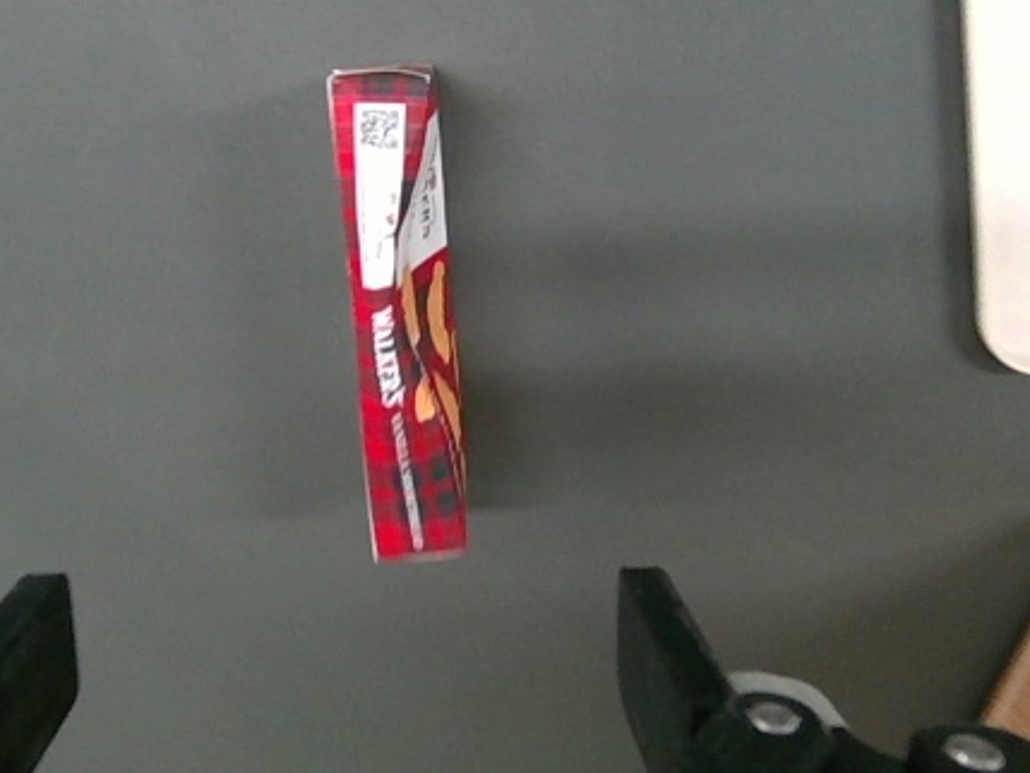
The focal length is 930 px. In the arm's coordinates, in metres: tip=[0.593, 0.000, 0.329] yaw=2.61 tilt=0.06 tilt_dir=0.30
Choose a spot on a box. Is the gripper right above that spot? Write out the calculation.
Box: pixel (404, 310)
Where the gripper would land: (397, 293)
Error right in the picture ~ 0.003 m
Error up in the picture ~ -0.010 m
Picture right, in the arm's axes = (cos(yaw), sin(yaw)) = (cos(2.61), sin(2.61)) = (-0.862, 0.507)
Picture up, in the arm's axes = (-sin(yaw), cos(yaw)) = (-0.507, -0.862)
Move = error right * picture right + error up * picture up = 0.003 * (-0.862, 0.507) + (-0.010) * (-0.507, -0.862) = (0.002, 0.010) m
Goal = tip + move = (0.593, 0.000) + (0.002, 0.010) = (0.595, 0.010) m
Distance to move = sqrt(0.002**2 + 0.010**2) = 0.010 m
Lined up (within 0.02 m)? 0.010 < 0.02, so yes
